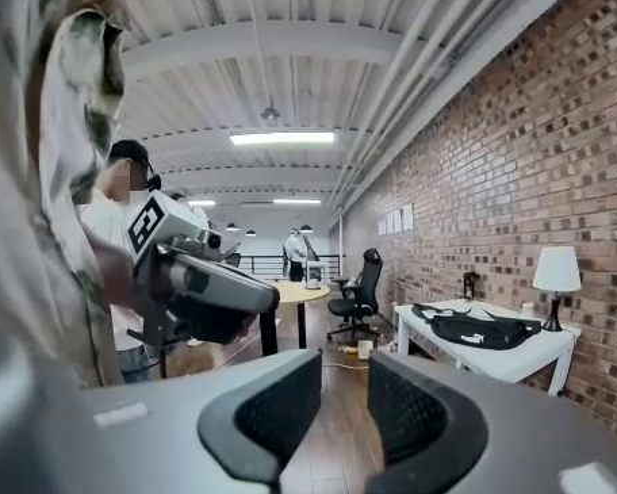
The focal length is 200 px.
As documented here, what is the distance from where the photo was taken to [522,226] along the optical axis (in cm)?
72.5

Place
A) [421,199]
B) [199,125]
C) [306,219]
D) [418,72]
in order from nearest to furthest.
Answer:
[418,72]
[421,199]
[199,125]
[306,219]

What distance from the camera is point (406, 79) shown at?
4.289 ft

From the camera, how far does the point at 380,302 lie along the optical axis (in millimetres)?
3198

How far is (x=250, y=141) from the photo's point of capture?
233.4cm

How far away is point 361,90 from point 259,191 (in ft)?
11.948

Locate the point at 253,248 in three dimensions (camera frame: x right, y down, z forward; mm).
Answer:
(-1389, 31, 5179)

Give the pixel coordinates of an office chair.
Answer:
(356, 297)

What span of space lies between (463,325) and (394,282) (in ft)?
6.868

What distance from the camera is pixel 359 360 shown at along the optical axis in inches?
72.23

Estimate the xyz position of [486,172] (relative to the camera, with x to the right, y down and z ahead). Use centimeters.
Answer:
(113.2, -50.4, 97.8)

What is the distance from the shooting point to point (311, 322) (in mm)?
3045

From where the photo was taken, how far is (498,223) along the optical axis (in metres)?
0.904

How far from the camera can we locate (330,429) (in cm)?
101.4

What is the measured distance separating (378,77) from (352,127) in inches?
45.13

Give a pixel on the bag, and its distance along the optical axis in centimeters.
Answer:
(485, 332), 54.7 centimeters

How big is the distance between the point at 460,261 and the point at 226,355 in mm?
2491

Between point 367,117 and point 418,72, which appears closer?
point 418,72

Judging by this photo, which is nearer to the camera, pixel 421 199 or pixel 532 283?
pixel 532 283
